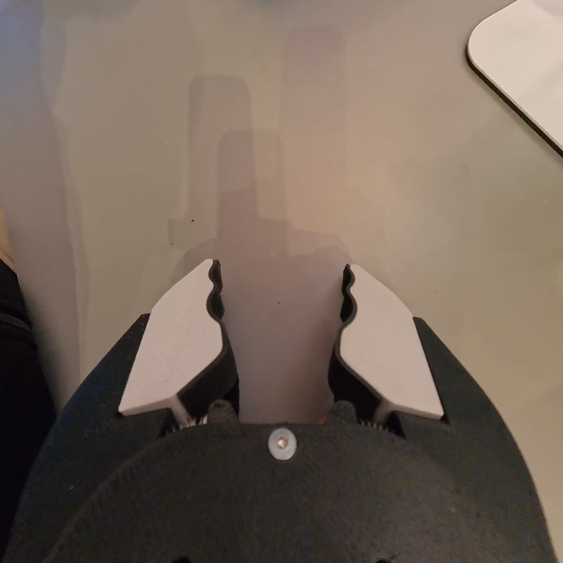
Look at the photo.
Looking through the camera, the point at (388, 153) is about 162 mm away.
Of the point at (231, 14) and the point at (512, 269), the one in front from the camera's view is the point at (512, 269).
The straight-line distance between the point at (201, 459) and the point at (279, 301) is 109 mm.
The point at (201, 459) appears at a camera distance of 47 mm.
